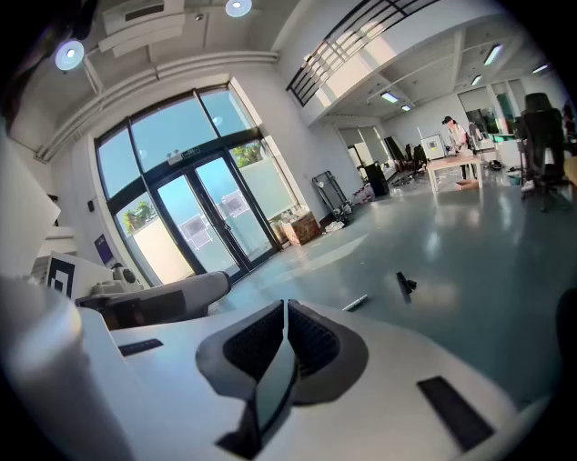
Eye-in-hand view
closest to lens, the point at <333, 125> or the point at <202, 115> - The point at <202, 115>.
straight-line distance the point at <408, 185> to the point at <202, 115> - 534 centimetres.
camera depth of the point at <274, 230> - 293 centimetres.
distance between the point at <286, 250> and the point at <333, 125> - 391 centimetres.
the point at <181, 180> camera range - 204 centimetres.
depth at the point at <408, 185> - 304 centimetres.
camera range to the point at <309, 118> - 280 centimetres.
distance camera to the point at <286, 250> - 284 centimetres.
